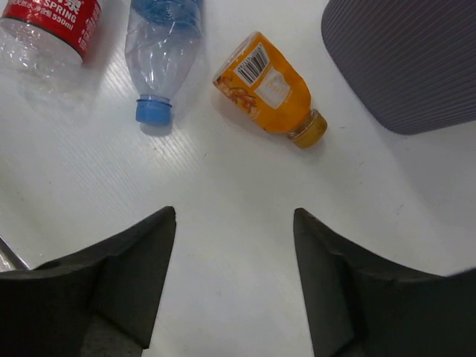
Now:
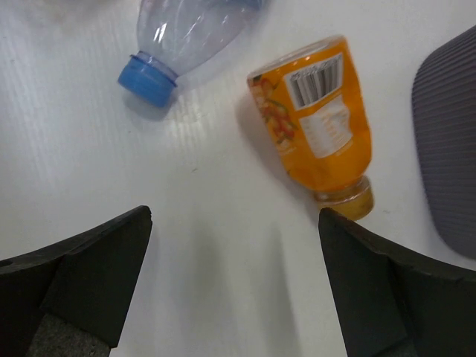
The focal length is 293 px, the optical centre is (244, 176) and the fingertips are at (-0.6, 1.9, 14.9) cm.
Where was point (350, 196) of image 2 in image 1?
[308, 124]
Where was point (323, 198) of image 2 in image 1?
[293, 134]
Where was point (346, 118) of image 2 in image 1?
[282, 78]
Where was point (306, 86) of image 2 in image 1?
[248, 70]
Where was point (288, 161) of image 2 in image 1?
[260, 120]
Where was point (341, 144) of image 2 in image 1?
[285, 95]
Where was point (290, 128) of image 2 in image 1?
[251, 99]
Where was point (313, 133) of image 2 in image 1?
[265, 95]
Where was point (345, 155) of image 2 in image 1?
[291, 100]
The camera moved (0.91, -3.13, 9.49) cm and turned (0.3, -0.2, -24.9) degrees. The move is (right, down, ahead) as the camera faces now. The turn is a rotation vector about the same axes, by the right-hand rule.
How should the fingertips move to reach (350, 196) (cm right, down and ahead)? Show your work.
Same point in image 1: (308, 124)
Lens distortion: small
With the camera's turn undone = (308, 124) rotated by (-0.3, 0.2, 24.9) degrees = (325, 157)
Disparity in y = 157 - 196 = -39 px
Pixels from centre = 157 - 176 = -19 px
Depth = (focal length * move down - pixels from centre * move ahead) / disparity = (293 * (-3.13) - (-19) * 9.49) / (-39) = (-917.09 - (-180.31)) / (-39) = -736.78 / (-39) = 18.9 cm
Right of the camera = (x - centre x) * depth / focal length = (350 - 244) * 18.9 / 293 = 6.8 cm
Down from the camera = (y - centre y) * depth / focal length = (196 - 176) * 18.9 / 293 = 1.3 cm
Offset = (right, down, depth) - fingertips = (6.8, 1.3, 18.9) - (-0.6, 1.9, 14.9) = (7.4, -0.6, 4.0) cm
Between the fingers? no
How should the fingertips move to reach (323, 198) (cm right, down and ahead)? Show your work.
Same point in image 1: (293, 134)
Lens distortion: small
With the camera's turn undone = (293, 134) rotated by (-0.3, 0.2, 24.9) degrees = (307, 160)
Disparity in y = 160 - 198 = -38 px
Pixels from centre = 160 - 176 = -16 px
Depth = (focal length * move down - pixels from centre * move ahead) / disparity = (293 * (-3.13) - (-16) * 9.49) / (-38) = (-917.09 - (-151.84)) / (-38) = -765.25 / (-38) = 20.1 cm
Right of the camera = (x - centre x) * depth / focal length = (323 - 244) * 20.1 / 293 = 5.4 cm
Down from the camera = (y - centre y) * depth / focal length = (198 - 176) * 20.1 / 293 = 1.5 cm
Offset = (right, down, depth) - fingertips = (5.4, 1.5, 20.1) - (-0.6, 1.9, 14.9) = (6.0, -0.4, 5.2) cm
Between the fingers? no
